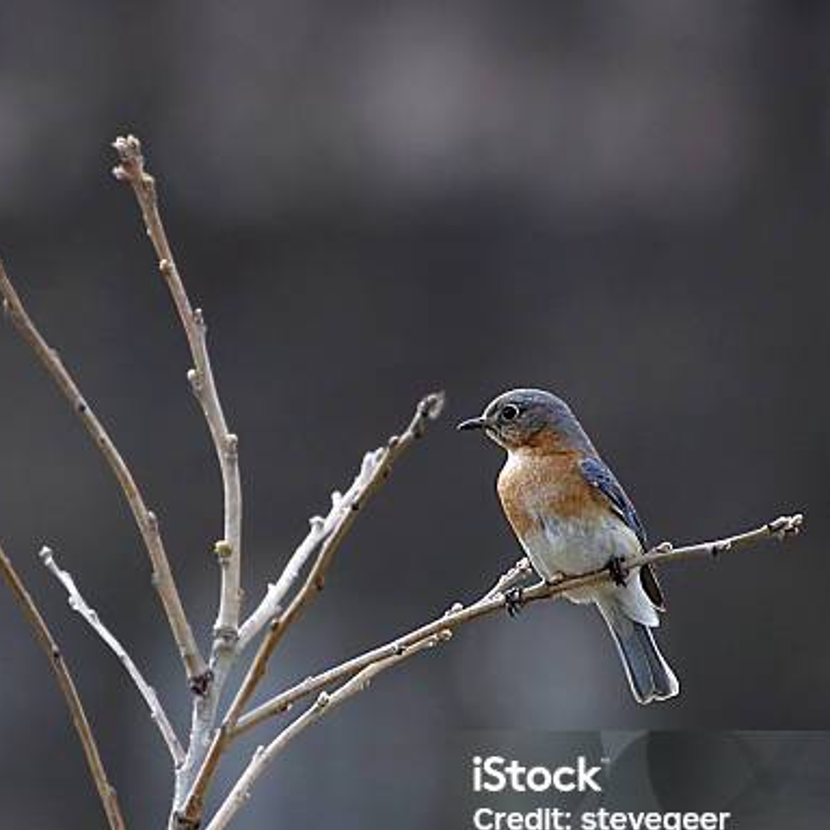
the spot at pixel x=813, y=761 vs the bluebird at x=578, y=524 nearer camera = bluebird at x=578, y=524
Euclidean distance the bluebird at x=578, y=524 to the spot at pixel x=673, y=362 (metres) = 0.60
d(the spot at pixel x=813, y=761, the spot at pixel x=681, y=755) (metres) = 0.10
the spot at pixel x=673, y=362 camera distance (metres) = 1.81
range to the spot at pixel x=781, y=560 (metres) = 1.83
